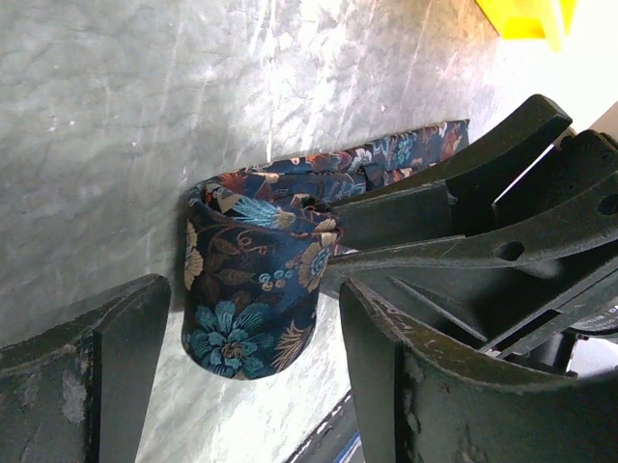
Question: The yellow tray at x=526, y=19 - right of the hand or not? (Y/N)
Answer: Y

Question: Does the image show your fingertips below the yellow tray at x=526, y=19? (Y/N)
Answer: Y.

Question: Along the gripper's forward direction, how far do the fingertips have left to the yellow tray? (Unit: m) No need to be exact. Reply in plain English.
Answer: It's 0.33 meters.

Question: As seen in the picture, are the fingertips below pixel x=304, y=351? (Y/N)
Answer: N.

